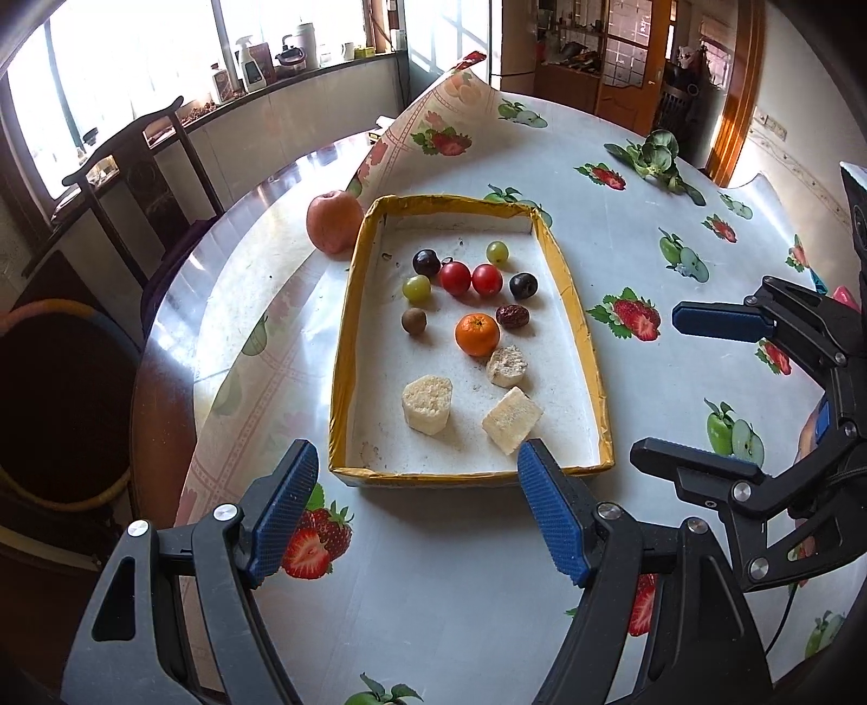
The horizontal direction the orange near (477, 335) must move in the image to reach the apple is left.
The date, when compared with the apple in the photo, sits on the right.
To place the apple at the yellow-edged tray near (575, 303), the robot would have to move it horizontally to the right in the image.
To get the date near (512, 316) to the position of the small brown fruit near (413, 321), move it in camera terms 8.4 cm to the left, 0.5 cm down and 0.3 cm forward.
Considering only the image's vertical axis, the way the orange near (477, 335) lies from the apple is down.
